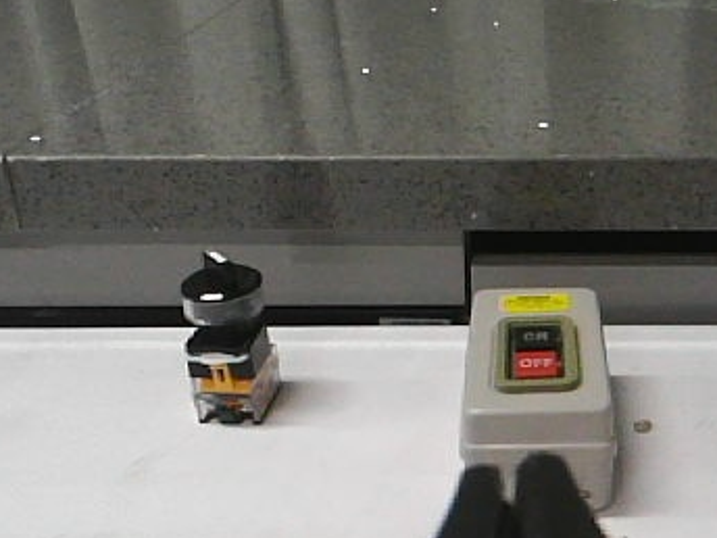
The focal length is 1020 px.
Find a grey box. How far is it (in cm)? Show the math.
Pixel: (538, 416)
Edge pixels: (463, 400), (613, 400)
Apparent span = 613 - 463 = 150 px
Physical span ≈ 5.6 cm
Distance = focal length × physical span / apparent span = 1020 × 5.6 / 150 = 38.1 cm
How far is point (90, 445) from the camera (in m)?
0.448
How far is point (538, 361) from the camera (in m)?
0.402
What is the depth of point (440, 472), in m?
0.426
